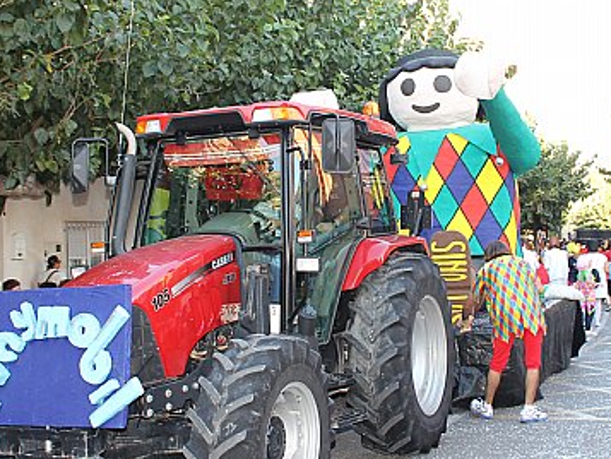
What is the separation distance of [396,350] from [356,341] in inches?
10.5

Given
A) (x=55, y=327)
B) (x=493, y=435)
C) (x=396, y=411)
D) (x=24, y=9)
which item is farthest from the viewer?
(x=24, y=9)

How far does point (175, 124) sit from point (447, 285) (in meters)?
3.54

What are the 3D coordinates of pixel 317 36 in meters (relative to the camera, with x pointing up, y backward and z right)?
(2.77, -14.29, 0.17)

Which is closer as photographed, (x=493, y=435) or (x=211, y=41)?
(x=493, y=435)

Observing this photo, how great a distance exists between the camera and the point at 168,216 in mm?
6791

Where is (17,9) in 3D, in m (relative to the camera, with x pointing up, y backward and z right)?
(2.15, -9.86, -2.81)

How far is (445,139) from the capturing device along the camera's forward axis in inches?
394

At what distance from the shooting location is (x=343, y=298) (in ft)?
22.9

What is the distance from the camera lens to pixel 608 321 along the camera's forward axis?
1934 centimetres

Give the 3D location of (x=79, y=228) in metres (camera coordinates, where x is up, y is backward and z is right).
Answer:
(0.02, -17.32, -3.85)

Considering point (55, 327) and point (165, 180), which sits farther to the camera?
point (165, 180)

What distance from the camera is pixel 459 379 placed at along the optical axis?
899 centimetres

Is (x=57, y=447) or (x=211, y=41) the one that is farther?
(x=211, y=41)

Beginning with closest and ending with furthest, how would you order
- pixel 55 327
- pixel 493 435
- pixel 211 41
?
pixel 55 327
pixel 493 435
pixel 211 41

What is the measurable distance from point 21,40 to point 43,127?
184 centimetres

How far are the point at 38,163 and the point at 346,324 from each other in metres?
5.00

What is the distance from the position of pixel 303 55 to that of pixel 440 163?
4.56 metres

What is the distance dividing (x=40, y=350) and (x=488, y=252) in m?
4.64

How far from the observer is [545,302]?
37.1ft

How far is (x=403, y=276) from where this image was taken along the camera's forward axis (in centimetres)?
708

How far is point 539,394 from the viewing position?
9702 mm

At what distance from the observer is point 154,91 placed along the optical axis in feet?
36.7
